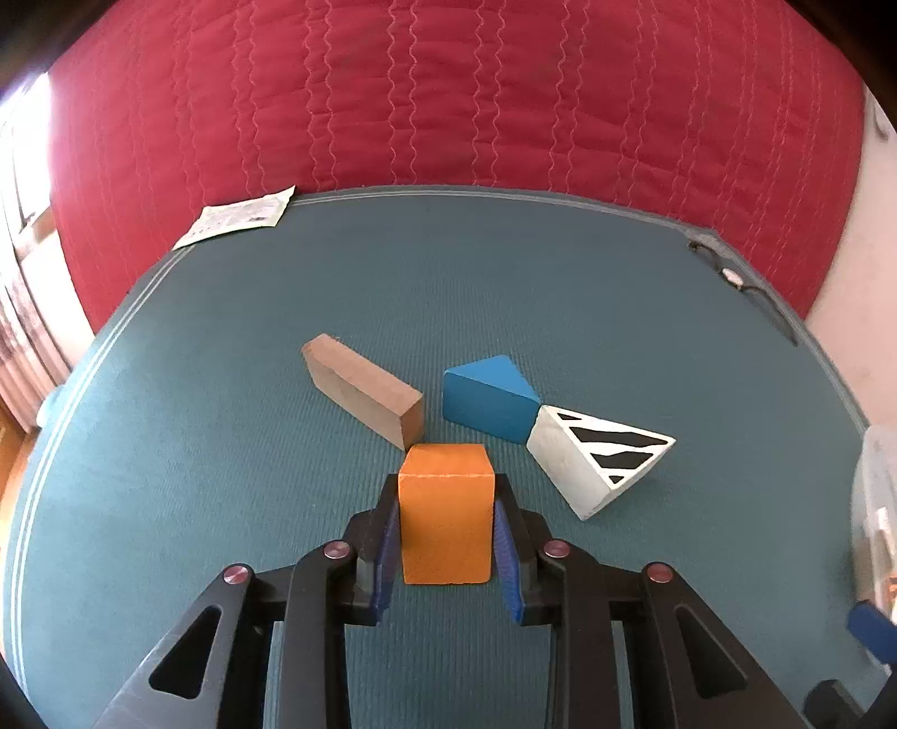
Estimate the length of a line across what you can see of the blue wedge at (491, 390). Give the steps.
Actual size ~ 3.4 cm
Opposite edges: (477, 431), (503, 356)
Size in the image = sqrt((503 - 477)**2 + (431 - 356)**2) = 79 px
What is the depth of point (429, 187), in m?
0.36
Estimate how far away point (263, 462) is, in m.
0.14
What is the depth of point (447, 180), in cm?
37.2
